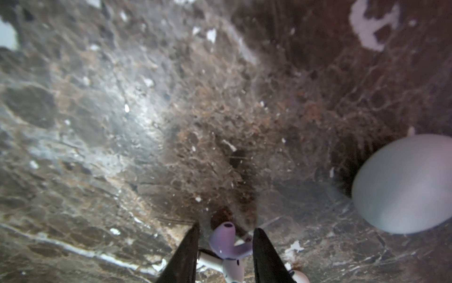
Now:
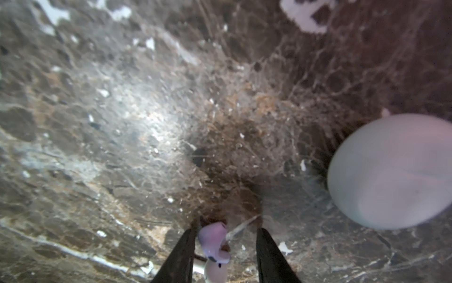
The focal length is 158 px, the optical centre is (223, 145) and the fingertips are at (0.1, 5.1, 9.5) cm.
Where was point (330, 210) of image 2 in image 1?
[344, 213]
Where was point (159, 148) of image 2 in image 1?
[198, 146]
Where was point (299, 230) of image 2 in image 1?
[314, 230]
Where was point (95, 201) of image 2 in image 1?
[115, 197]
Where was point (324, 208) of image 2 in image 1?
[340, 211]
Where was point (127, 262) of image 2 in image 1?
[138, 260]
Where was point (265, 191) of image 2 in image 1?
[293, 194]
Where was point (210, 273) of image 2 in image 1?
[230, 271]
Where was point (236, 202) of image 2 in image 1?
[263, 203]
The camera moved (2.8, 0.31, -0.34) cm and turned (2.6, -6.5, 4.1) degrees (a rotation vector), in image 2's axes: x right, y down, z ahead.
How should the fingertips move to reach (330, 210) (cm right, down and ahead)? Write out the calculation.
In image 1: (344, 213)
Lens distortion: small
Corrected for the turn = (344, 213) rotated by (-2.6, 6.5, -4.1) degrees = (384, 219)
Shift in x = 384 - 330 = 54 px
Pixels from centre = 384 - 223 = 161 px
Depth = (focal length * move right - pixels from centre * move ahead) / shift = (158 * 2.8 - 161 * (-0.34)) / 54 = (442.4 - (-54.74)) / 54 = 497.14 / 54 = 9.2 cm
Right of the camera ≈ 6.2 cm
Down from the camera ≈ 3.5 cm
From the fingertips = (right, down, depth) - fingertips = (6.2, 3.5, 9.2) - (0.1, 5.1, 9.5) = (6.1, -1.6, -0.3) cm
Between the fingers? no
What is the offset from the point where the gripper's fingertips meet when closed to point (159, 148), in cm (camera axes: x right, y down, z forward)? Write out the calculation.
In image 1: (198, 146)
Lens distortion: small
Corrected for the turn = (198, 146) rotated by (-2.6, 6.5, -4.1) degrees = (216, 154)
Shift in x = 216 - 159 = 57 px
Pixels from centre = 216 - 223 = -7 px
Depth = (focal length * move right - pixels from centre * move ahead) / shift = (158 * 2.8 - (-7) * (-0.34)) / 57 = (442.4 - 2.38) / 57 = 440.02 / 57 = 7.7 cm
Right of the camera = (x - centre x) * depth / focal length = (159 - 223) * 7.7 / 158 = -3.1 cm
Down from the camera = (y - centre y) * depth / focal length = (148 - 145) * 7.7 / 158 = 0.1 cm
From the fingertips = (right, down, depth) - fingertips = (-3.1, 0.1, 7.7) - (0.1, 5.1, 9.5) = (-3.2, -5.0, -1.8) cm
Between the fingers? no
